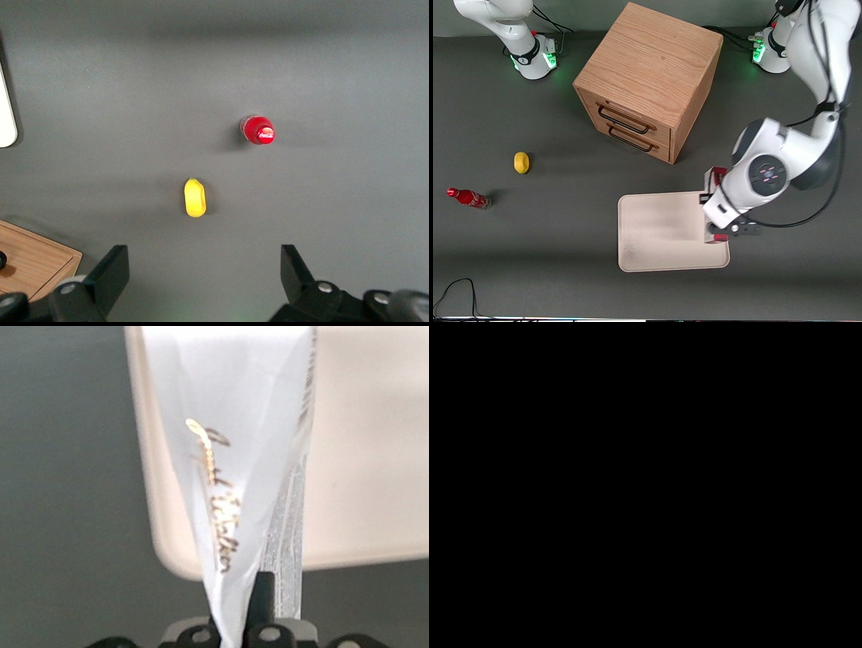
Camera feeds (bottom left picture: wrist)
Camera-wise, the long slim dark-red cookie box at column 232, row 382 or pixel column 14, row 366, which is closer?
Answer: The long slim dark-red cookie box at column 232, row 382.
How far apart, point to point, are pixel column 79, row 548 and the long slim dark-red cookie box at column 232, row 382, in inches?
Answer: ~11.9 in.
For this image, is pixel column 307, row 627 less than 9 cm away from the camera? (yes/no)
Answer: No.
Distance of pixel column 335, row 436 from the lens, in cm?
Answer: ~34.5 cm.
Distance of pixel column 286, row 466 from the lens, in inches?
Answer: ~4.7 in.
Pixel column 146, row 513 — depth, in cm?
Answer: ~37.5 cm.
